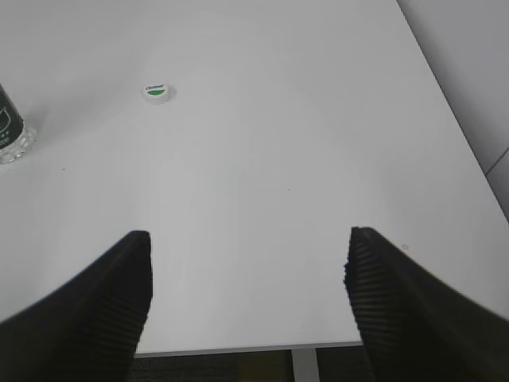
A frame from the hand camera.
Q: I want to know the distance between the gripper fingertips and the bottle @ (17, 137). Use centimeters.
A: Close to 38.7 cm.
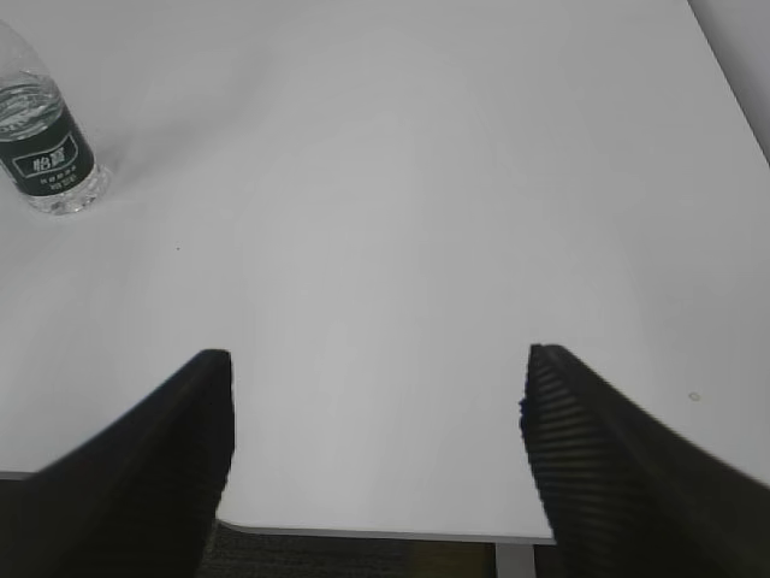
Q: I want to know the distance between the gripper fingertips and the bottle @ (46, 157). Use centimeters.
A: Close to 35.7 cm.
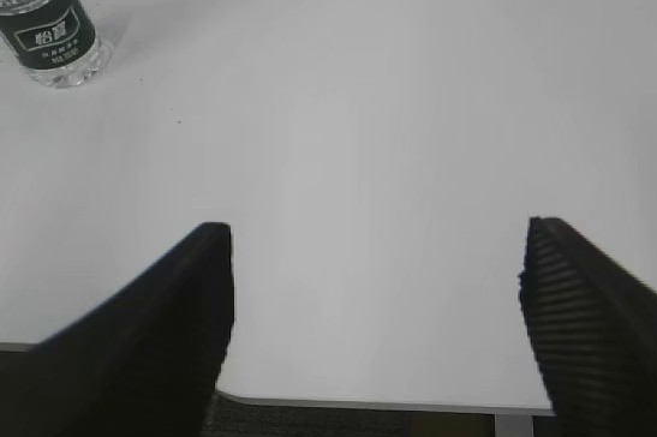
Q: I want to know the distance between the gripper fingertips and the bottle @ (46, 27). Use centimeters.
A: Close to 35.7 cm.
